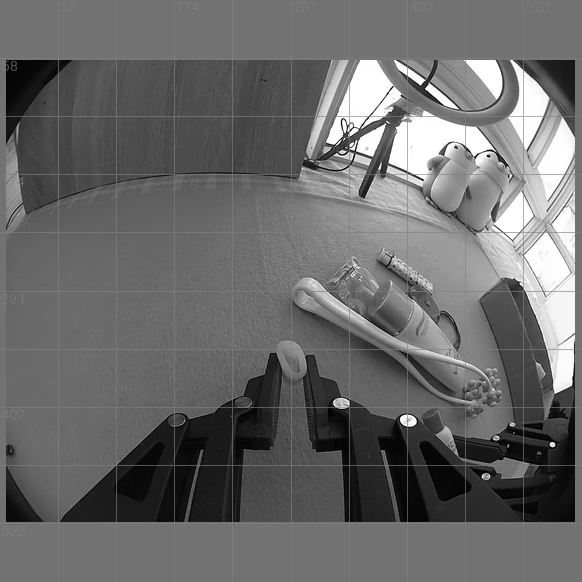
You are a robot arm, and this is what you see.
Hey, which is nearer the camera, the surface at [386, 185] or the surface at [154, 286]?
the surface at [154, 286]
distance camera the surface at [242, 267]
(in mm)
approx. 187 mm
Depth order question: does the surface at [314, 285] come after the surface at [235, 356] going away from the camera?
yes
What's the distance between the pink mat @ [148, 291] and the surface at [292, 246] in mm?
approx. 143 mm
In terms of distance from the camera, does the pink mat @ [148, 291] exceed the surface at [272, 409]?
yes
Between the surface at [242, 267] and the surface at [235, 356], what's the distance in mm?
approx. 80 mm
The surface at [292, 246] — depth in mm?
approx. 216 mm
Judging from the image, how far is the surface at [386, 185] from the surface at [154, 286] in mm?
approx. 481 mm
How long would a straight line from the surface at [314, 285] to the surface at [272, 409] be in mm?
approx. 109 mm
